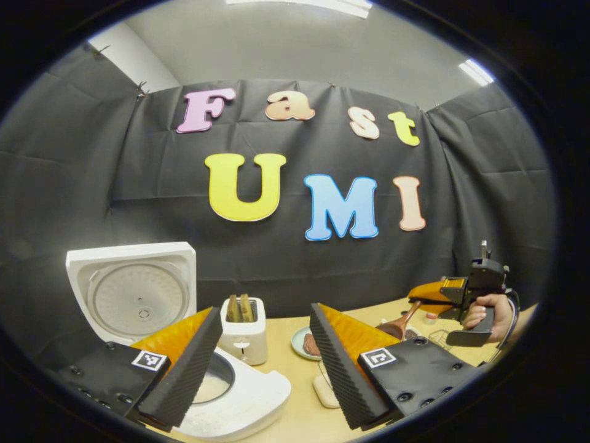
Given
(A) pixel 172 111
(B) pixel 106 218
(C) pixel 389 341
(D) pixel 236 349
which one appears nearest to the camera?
(C) pixel 389 341

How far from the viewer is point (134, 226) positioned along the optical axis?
675mm

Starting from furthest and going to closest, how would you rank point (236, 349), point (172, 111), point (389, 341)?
point (172, 111)
point (236, 349)
point (389, 341)

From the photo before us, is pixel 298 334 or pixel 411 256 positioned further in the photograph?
pixel 411 256

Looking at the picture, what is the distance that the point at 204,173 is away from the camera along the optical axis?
2.510ft

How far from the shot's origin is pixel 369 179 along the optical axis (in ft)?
2.90

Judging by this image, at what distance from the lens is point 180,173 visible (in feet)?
2.43

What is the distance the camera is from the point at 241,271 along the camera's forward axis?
787mm

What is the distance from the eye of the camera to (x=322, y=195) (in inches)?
33.43

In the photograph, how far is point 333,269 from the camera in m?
0.85

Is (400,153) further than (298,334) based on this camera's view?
Yes

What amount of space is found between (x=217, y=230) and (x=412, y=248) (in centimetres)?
98.0

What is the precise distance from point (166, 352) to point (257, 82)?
4.070 feet

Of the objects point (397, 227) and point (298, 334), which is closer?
point (298, 334)

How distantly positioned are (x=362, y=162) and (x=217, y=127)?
28.63 inches

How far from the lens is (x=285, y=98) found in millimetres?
858

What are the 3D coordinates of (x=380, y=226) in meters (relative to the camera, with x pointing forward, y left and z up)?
(0.888, -0.418, -0.026)

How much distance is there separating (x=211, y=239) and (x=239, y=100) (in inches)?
32.11

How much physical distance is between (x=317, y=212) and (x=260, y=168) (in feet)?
1.08

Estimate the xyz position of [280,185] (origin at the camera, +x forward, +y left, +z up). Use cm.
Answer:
(82.7, 5.9, 17.5)

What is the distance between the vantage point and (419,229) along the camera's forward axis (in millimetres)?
932

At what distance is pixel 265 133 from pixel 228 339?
0.92 m

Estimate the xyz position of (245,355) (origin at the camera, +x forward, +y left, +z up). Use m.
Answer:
(0.408, 0.117, -0.421)
